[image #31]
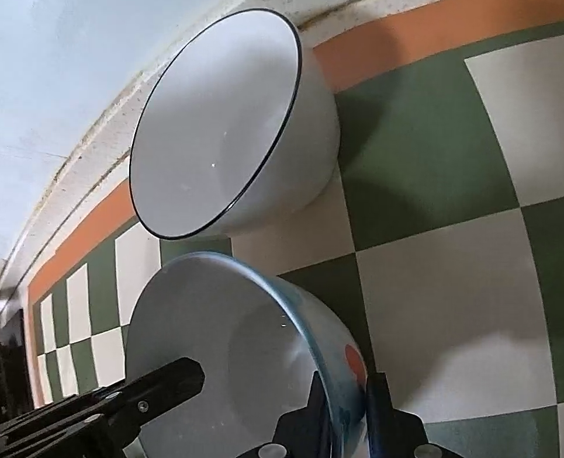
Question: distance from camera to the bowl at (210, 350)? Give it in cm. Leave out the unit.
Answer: 17.1

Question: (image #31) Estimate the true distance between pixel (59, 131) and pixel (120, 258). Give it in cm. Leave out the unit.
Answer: 13.3

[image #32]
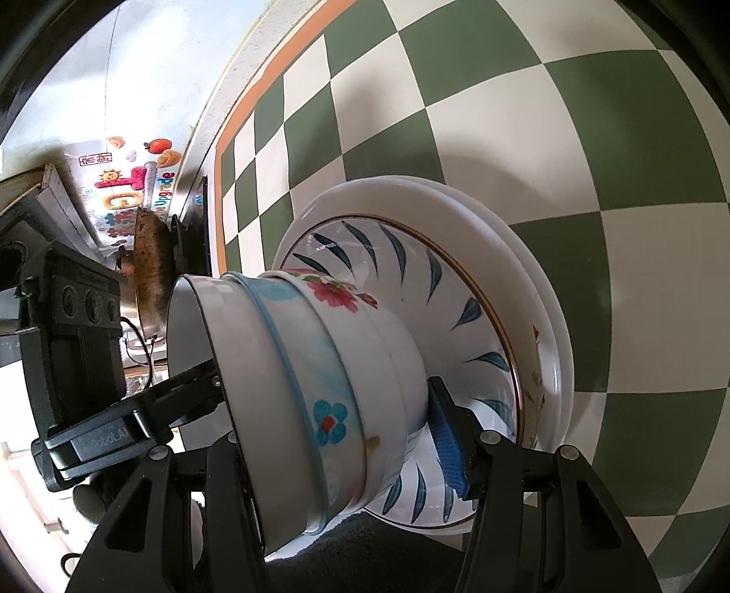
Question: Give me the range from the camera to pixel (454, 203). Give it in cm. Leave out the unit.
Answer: 8.8

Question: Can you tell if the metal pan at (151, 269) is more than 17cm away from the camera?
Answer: yes

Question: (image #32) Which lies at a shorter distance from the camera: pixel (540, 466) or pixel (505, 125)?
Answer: pixel (540, 466)

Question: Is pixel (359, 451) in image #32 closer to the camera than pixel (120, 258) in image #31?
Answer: yes

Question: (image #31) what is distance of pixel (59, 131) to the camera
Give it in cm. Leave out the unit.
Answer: 27.5

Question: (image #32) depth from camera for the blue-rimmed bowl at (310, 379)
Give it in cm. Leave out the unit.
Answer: 7.0

